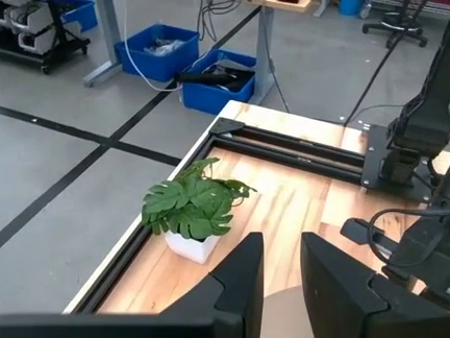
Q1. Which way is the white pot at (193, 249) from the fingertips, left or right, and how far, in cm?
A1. 9.5 cm to the left

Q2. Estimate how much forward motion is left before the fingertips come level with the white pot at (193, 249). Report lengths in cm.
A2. around 32.1 cm

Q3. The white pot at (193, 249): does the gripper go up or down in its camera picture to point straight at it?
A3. down

